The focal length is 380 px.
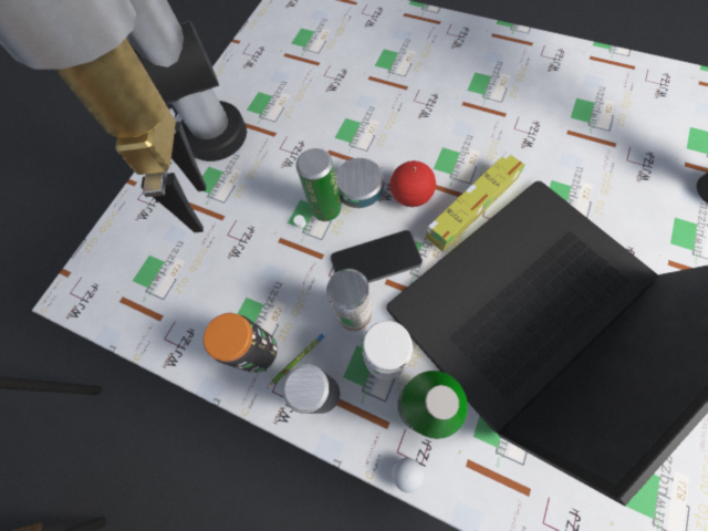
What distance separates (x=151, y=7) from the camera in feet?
1.554

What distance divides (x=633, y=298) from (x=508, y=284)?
17.8cm

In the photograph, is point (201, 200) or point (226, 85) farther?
point (226, 85)

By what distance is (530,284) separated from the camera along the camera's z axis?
571 millimetres

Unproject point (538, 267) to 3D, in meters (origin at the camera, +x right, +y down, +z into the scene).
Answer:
(0.284, 0.003, 0.581)

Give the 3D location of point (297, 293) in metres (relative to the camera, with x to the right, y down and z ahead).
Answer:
(-0.091, 0.045, 0.605)

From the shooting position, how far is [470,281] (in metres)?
0.581

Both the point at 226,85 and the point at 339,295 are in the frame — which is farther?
the point at 226,85

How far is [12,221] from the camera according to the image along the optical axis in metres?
1.509

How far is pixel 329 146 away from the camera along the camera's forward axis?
2.320 ft

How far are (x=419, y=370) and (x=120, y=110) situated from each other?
1.533 feet

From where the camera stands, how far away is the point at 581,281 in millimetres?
568

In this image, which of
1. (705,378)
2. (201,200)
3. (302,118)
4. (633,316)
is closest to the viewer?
(705,378)

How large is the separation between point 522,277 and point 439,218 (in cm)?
15.5

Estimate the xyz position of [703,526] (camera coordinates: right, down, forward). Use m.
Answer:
(0.426, 0.318, 0.461)

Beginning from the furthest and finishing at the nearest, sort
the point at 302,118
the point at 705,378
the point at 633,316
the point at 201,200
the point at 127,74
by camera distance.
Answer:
the point at 302,118 → the point at 201,200 → the point at 633,316 → the point at 705,378 → the point at 127,74

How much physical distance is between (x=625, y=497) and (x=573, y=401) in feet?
0.512

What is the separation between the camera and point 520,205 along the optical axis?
0.623m

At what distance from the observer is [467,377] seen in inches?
20.86

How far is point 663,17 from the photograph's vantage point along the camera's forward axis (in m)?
1.676

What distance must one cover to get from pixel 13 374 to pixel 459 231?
1546mm

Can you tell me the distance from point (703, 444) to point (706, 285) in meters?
0.214

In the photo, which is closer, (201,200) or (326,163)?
(326,163)
